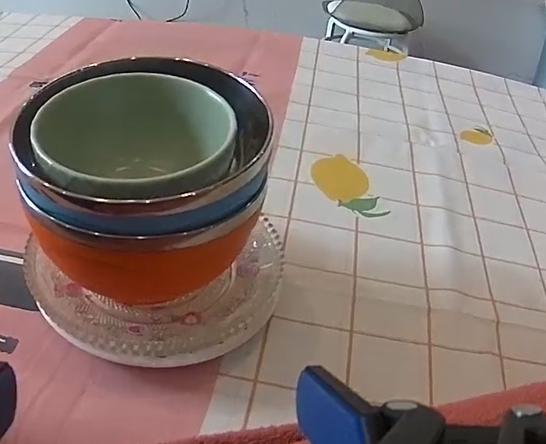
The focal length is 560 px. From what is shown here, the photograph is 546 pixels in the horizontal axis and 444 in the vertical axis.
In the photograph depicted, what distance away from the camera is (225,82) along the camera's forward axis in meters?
0.302

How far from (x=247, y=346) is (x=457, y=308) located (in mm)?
145

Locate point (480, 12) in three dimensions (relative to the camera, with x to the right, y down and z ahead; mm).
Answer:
(700, -668, 1693)

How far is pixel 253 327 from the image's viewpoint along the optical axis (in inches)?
12.04

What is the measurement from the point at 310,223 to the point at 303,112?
0.169m

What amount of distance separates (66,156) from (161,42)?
428 mm

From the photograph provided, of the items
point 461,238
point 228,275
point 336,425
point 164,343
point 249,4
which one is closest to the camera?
point 336,425

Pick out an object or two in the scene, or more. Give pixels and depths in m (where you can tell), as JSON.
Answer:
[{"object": "blue bowl", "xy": [144, 223], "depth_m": 0.236}, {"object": "orange bowl", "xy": [140, 266], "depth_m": 0.250}, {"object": "clear glass plate", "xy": [159, 330]}, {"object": "green bowl", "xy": [132, 132], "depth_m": 0.298}]

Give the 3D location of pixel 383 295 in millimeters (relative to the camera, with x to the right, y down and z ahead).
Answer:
(72, 46, 362)

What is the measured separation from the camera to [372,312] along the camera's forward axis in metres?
0.350

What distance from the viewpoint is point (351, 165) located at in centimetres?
48.3

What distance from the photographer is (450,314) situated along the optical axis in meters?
0.357

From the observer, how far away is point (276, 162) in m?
0.470

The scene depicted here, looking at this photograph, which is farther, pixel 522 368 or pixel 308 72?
pixel 308 72

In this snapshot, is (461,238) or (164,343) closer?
(164,343)

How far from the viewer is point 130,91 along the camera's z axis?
0.297 m

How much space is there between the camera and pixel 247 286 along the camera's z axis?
0.322m

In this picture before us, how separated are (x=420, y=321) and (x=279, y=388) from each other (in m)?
0.107
